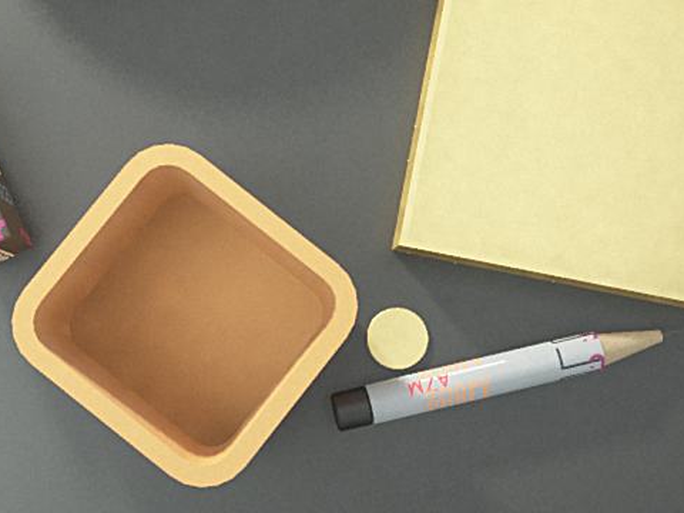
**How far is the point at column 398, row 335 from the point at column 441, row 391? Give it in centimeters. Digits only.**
3

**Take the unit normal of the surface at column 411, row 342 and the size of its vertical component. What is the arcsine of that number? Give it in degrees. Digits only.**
90

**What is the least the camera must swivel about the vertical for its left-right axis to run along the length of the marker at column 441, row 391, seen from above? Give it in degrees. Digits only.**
13

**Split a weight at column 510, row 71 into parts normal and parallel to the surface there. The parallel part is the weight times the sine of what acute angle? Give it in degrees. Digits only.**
0

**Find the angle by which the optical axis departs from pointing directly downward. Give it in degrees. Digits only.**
7

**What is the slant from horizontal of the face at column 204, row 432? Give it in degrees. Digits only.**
0

